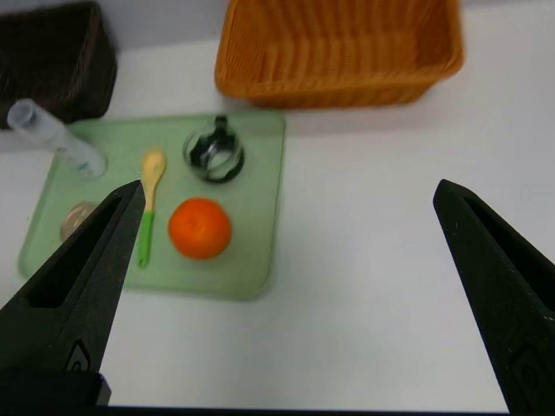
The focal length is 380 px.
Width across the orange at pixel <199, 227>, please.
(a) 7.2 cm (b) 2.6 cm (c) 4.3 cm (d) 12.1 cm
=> a
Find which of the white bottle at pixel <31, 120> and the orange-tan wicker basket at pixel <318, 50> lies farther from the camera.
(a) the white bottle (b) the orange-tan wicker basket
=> b
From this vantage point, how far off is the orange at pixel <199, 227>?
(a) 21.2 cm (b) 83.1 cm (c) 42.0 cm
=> c
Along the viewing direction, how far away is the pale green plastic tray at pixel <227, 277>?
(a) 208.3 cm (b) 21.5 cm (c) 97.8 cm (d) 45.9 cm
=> d
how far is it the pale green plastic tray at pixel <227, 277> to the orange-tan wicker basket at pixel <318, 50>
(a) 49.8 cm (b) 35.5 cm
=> b
